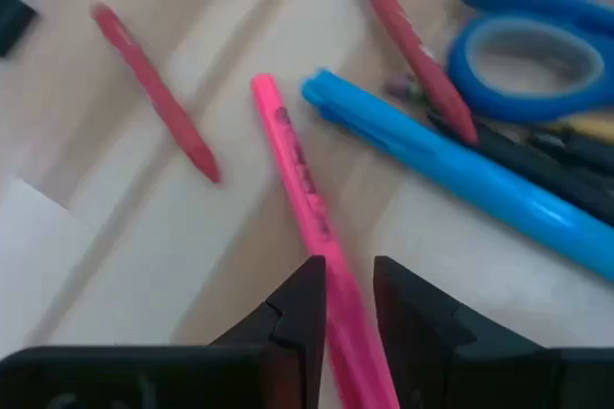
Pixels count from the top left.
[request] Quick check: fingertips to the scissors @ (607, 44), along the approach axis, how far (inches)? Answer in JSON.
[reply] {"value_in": 1.3}
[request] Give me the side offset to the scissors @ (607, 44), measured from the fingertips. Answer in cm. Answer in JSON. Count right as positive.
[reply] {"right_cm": 8.3}
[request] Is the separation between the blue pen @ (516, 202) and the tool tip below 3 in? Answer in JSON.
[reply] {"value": true}
